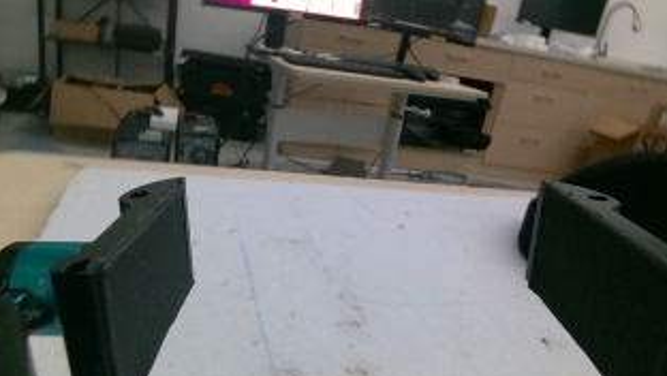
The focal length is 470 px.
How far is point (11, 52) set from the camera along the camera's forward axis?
267.2cm

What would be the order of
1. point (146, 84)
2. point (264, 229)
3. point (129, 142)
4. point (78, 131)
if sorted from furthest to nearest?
point (146, 84), point (78, 131), point (129, 142), point (264, 229)

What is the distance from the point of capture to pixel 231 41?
3.06 meters

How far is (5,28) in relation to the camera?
262.7 cm

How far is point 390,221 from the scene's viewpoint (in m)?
0.42

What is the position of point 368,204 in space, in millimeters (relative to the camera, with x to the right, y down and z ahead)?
(33, 15, 451)

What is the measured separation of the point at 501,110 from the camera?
2989 millimetres

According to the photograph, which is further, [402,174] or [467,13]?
[402,174]

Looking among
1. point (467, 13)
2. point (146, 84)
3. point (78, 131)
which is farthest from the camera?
point (146, 84)

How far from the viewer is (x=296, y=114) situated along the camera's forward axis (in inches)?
77.92

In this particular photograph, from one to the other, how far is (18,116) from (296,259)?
2.97 metres

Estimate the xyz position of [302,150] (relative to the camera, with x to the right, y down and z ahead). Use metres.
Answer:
(-0.187, -0.223, 2.759)

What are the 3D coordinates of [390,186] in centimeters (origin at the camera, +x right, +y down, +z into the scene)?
(6.5, -0.1, 54.0)

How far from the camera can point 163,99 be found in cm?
249.9

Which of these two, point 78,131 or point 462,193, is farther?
point 78,131

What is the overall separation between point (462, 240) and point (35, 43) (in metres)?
3.11

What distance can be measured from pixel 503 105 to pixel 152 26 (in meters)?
2.24

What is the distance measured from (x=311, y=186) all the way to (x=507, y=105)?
2810 mm

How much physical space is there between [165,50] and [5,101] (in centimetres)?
95.8

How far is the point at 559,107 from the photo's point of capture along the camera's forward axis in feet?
10.07

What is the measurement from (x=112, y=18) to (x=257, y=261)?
10.402ft

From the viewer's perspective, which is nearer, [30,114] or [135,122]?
[135,122]

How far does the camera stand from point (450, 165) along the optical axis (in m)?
3.04
